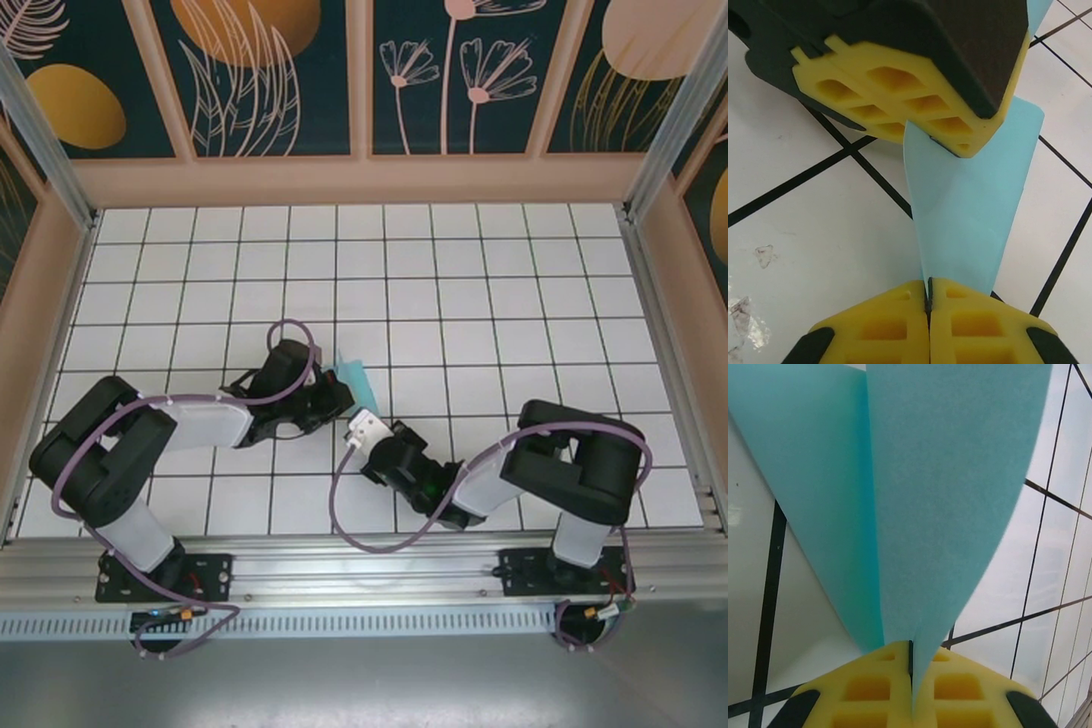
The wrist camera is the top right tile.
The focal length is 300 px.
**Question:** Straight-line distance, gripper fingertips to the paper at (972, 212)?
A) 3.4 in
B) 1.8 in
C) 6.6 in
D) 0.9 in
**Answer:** B)

